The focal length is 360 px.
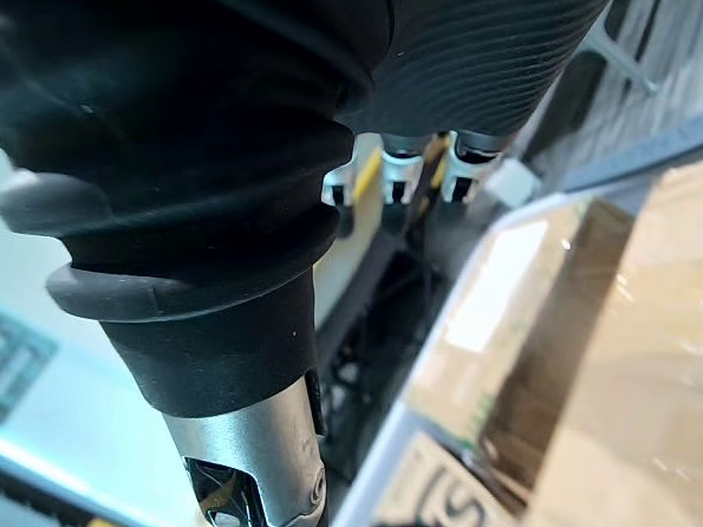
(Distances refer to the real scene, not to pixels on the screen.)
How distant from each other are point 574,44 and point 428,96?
26 mm

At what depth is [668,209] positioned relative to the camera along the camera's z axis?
0.162m

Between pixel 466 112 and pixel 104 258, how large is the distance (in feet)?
0.237

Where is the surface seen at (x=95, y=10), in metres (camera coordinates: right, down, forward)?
(-0.025, -0.025, 0.035)

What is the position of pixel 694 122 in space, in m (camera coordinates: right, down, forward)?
(0.195, -0.080, 0.205)

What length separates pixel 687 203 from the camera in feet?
0.511

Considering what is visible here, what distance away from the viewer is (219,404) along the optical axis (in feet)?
0.212

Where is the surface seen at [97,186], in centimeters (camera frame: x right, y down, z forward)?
(-3.1, -1.0, 4.4)

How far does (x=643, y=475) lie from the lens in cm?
11.6

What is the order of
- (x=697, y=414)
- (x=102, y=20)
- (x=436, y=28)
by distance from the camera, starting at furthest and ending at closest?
(x=697, y=414) > (x=436, y=28) > (x=102, y=20)

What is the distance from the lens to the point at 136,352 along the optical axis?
2.33 inches

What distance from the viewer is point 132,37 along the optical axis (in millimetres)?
37

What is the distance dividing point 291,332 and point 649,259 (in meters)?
0.169

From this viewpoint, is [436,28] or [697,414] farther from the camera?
[697,414]

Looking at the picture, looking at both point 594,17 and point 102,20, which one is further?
point 594,17

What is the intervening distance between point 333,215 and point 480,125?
0.043 m

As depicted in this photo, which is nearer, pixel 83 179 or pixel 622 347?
pixel 83 179

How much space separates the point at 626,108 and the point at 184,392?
3.849 ft

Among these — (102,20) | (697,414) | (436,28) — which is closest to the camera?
(102,20)

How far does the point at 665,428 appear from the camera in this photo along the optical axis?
118 millimetres

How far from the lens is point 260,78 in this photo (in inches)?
1.82

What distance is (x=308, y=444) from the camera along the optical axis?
0.263 feet
